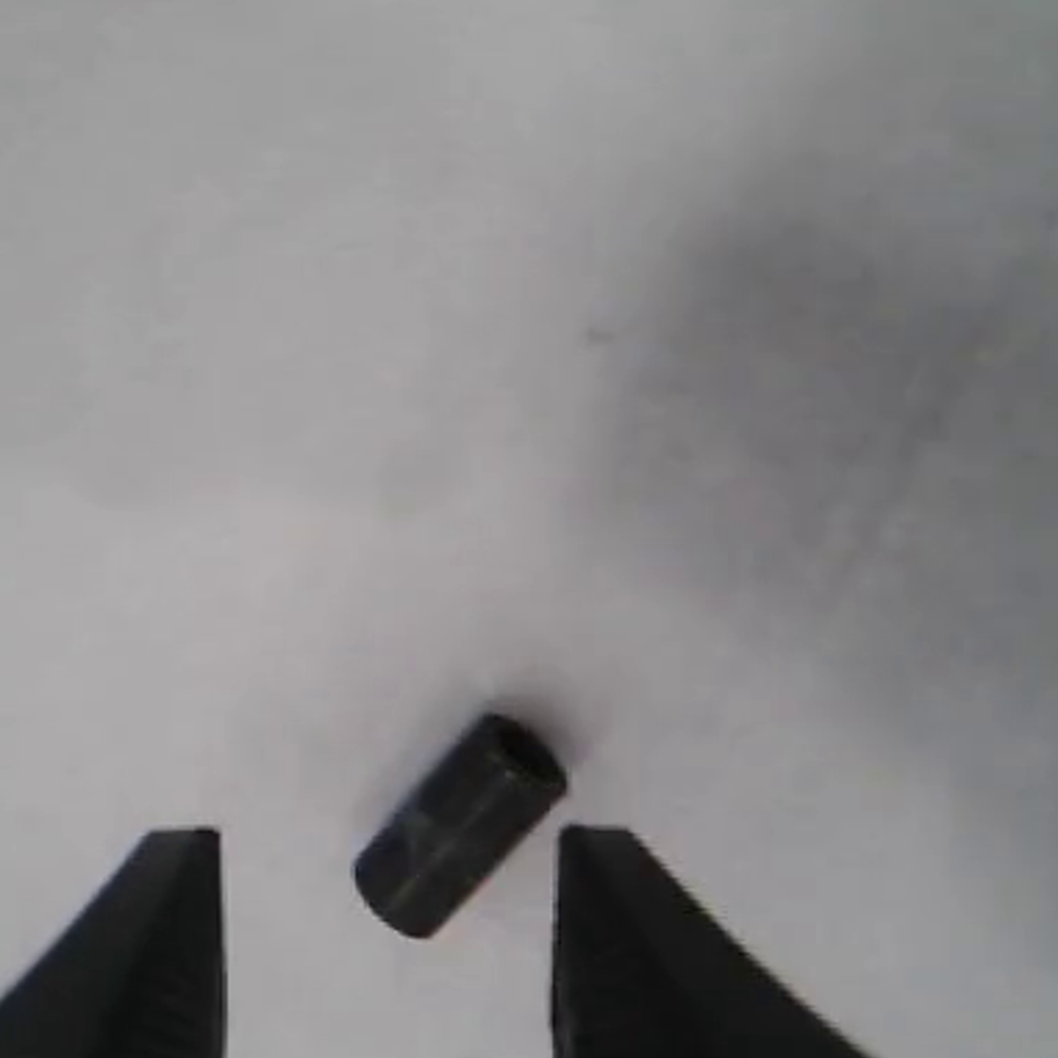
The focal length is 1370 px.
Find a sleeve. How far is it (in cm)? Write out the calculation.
Position in the image: (456, 823)
Edges: (376, 912), (539, 737)
Span in pixels = sqrt((539 - 376)**2 + (912 - 737)**2) = 239 px
Actual span ~ 3.9 cm
Distance = focal length * actual span / span in pixels = 1370 * 3.9 / 239 = 22.4 cm
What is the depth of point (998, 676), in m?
0.211
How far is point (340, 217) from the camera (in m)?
0.212
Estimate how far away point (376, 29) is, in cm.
20.4
